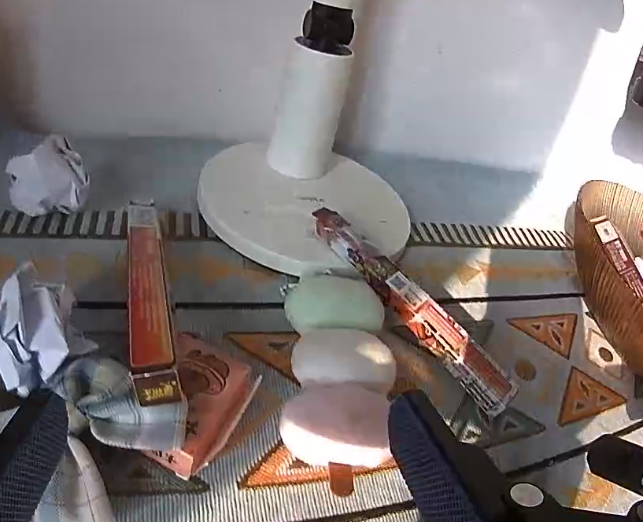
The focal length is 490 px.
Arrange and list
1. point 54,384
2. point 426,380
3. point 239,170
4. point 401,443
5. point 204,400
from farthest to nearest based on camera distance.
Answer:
point 239,170
point 426,380
point 204,400
point 54,384
point 401,443

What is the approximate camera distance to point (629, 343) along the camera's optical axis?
0.925 ft

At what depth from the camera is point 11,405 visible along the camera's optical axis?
18.0cm

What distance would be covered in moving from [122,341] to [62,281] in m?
0.057

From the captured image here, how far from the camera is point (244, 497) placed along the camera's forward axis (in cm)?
18.6

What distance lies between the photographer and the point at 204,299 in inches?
10.48

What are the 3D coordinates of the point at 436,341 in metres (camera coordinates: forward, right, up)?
(0.263, 0.065, -0.044)

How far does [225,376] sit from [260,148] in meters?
0.227

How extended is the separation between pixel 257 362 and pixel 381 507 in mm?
97

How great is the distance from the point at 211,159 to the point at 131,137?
87 millimetres

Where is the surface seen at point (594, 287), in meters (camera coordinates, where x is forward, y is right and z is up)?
(0.315, 0.202, -0.018)

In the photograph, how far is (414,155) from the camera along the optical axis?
1.576 feet

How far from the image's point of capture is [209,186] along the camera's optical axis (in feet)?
1.068

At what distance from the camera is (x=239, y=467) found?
0.196 meters

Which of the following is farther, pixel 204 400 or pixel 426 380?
pixel 426 380

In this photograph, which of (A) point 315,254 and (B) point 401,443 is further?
(A) point 315,254

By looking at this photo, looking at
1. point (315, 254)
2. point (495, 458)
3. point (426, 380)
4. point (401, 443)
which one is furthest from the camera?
point (315, 254)

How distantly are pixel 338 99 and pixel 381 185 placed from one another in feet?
0.277

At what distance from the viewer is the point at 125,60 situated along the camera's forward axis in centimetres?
33.9

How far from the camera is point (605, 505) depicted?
0.225 metres

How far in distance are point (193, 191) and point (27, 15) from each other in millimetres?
196

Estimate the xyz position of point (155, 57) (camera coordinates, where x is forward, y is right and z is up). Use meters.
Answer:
(0.346, -0.127, 0.164)
